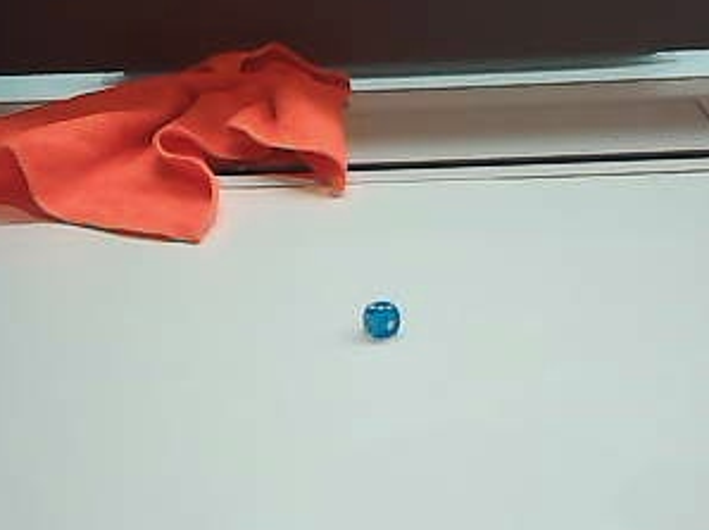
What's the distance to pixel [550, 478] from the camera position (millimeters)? 351 millimeters.
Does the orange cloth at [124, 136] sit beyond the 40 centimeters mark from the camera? Yes.
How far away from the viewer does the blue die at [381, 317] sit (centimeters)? 43.2 centimeters.
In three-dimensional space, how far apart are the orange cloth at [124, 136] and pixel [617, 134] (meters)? 0.280 meters.
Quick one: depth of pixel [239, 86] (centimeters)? 65.0 centimeters.
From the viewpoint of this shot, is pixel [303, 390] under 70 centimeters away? Yes.
